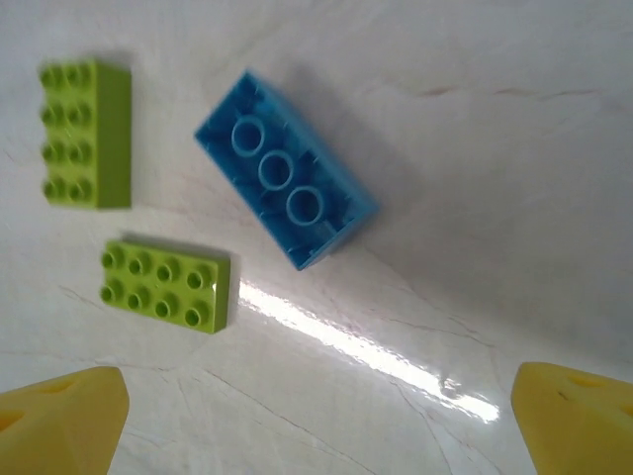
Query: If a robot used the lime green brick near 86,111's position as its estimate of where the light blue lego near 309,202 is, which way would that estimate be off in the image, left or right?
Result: left
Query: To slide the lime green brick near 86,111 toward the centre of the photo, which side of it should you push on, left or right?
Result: left
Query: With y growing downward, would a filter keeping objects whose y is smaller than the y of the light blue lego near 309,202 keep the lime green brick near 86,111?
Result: yes
